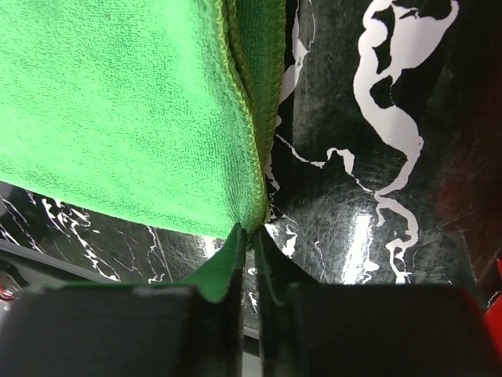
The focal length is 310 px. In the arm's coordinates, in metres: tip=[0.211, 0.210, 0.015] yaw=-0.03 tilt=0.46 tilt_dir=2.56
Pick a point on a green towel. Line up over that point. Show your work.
Green towel: at (138, 110)
Where the gripper would land: (252, 229)
Error right in the image ≈ -0.049 m
Error up in the image ≈ 0.056 m
Image right, in the arm's axes = (cos(yaw), sin(yaw)) = (cos(-0.03), sin(-0.03)) = (1.000, -0.030)
Image up, in the arm's axes = (-sin(yaw), cos(yaw)) = (0.030, 1.000)
Move = error right · image right + error up · image up = -0.049 · (1.000, -0.030) + 0.056 · (0.030, 1.000) = (-0.047, 0.057) m
New position = tip + move = (0.211, 0.210) + (-0.047, 0.057) = (0.164, 0.267) m
Distance to move = √((-0.047)² + 0.057²) = 0.074 m
Lined up before the move (within 0.02 m)? 0.074 ≥ 0.02, so no
